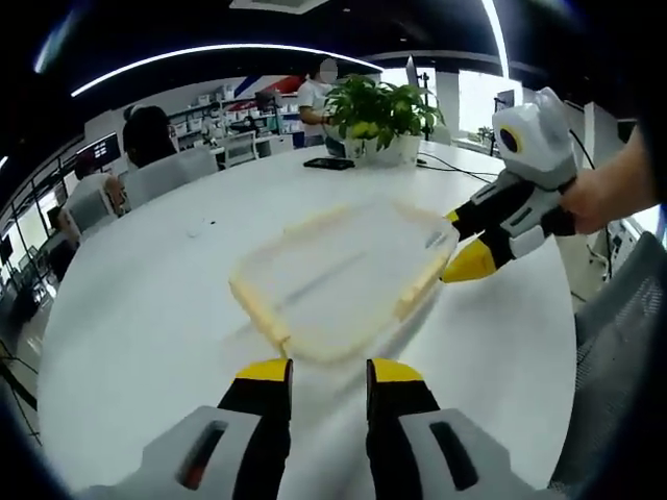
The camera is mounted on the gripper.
Query: What's the camera depth reading for the potted plant at <380, 109>, in inches?
Result: 21.4 in.
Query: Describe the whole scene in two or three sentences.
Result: A wrist or hand-held camera looks across a white table in an office, where a clear container with pale yellow edges is being held by a second gripper on the right. A leafy plant and a flat black device sit toward the back of the table. People, chairs and shelves are visible in the background under bright strip lights.
Query: Let me know the depth of the black phone at <328, 163>. Use inches.
Result: 26.7 in.
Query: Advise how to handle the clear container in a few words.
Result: Grip the rim gently, keep it level.
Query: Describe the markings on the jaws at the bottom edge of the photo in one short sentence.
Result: The jaws are black and grey with yellow tips.
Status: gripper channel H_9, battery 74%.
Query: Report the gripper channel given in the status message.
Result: H_9
